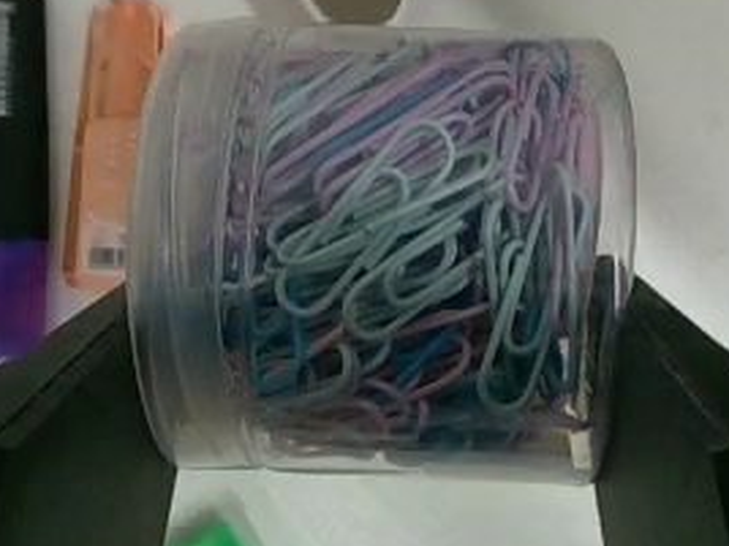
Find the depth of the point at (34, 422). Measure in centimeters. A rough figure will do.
around 9 cm
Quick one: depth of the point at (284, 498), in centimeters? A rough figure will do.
around 32 cm
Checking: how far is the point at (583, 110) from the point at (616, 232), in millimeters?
around 14 mm
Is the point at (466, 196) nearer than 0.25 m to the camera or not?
yes
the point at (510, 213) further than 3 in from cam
yes
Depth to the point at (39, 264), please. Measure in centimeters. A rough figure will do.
around 30 cm
